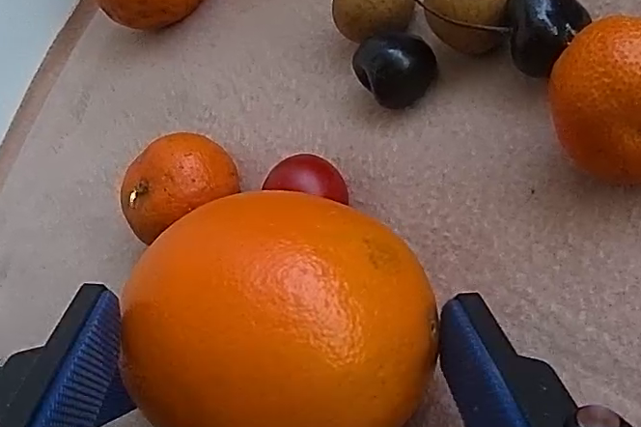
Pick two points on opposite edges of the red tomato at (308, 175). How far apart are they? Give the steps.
True size ≈ 2.1 cm
Edge pixels: (272, 169), (345, 182)
Apparent size = √((345 - 272)² + (182 - 169)²) = 74 px
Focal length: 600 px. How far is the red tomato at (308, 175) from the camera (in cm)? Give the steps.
Distance = focal length · true size / apparent size = 600 · 2.1 / 74 = 17.0 cm
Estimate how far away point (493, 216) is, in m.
0.140
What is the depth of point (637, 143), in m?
0.105
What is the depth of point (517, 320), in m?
0.124
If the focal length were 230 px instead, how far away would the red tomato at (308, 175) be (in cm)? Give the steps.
Distance = focal length · true size / apparent size = 230 · 2.1 / 74 = 6.5 cm
